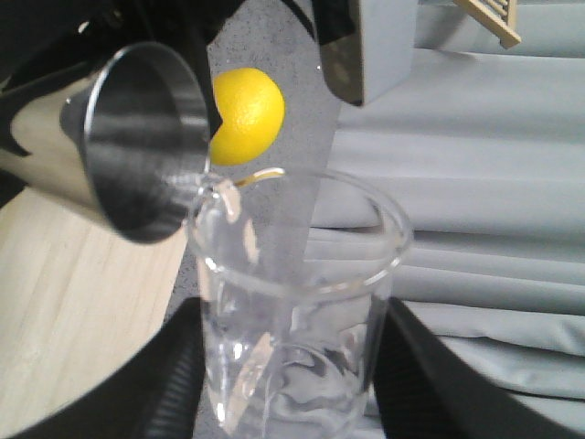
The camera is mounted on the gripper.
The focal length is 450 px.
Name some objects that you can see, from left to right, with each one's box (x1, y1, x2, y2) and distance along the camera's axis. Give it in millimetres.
1. yellow lemon: [210, 68, 285, 166]; 318 mm
2. gray curtain: [329, 2, 585, 433]; 719 mm

